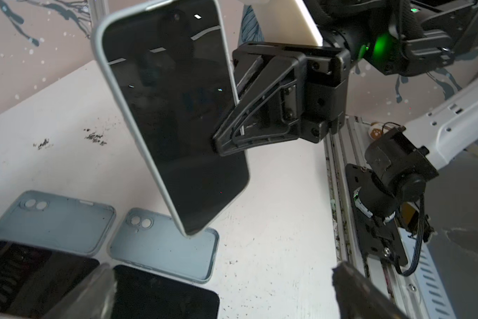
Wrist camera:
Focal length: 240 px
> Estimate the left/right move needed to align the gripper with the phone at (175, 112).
2.8 centimetres to the left
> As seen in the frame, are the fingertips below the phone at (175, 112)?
yes
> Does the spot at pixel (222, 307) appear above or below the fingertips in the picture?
below
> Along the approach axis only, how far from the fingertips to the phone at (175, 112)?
6.9 centimetres
